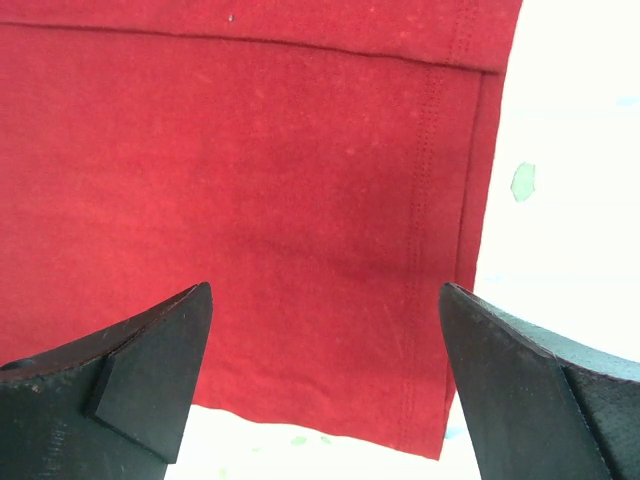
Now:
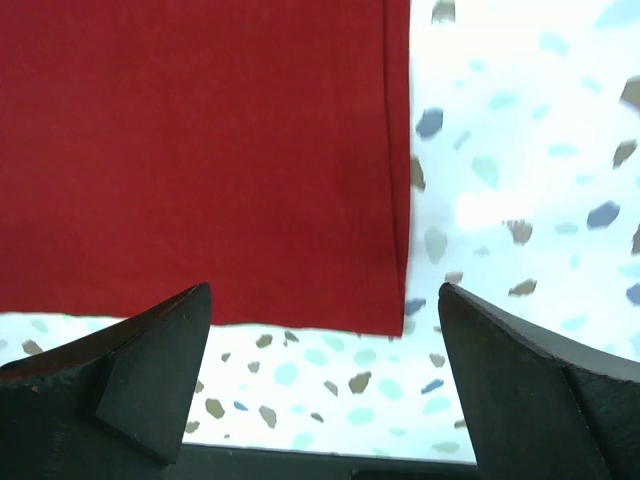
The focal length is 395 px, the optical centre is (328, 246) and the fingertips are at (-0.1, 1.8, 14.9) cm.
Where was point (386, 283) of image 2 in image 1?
[432, 408]
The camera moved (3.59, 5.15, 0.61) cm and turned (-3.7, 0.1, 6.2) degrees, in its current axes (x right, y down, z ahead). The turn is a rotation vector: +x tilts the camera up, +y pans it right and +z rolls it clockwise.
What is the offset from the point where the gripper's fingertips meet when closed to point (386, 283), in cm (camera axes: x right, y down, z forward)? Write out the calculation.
Match in image 1: (432, 408)
Lens distortion: small
Corrected for the turn = (432, 408) rotated by (3.7, -0.1, -6.2) degrees = (444, 367)
Shift in y = 367 - 283 = 84 px
Pixels from centre = 367 - 246 = 121 px
Depth = (focal length · move down - pixels from centre · move ahead) / shift = (395 · 5.15 - 121 · 0.61) / 84 = (2034.25 - 73.81) / 84 = 1960.44 / 84 = 23.3 cm
Right of the camera = (x - centre x) · depth / focal length = (386 - 328) · 23.3 / 395 = 3.4 cm
Down from the camera = (y - centre y) · depth / focal length = (283 - 246) · 23.3 / 395 = 2.2 cm
Offset = (right, down, depth) - fingertips = (3.4, 2.2, 23.3) - (-0.1, 1.8, 14.9) = (3.5, 0.4, 8.4) cm
Between the fingers? no
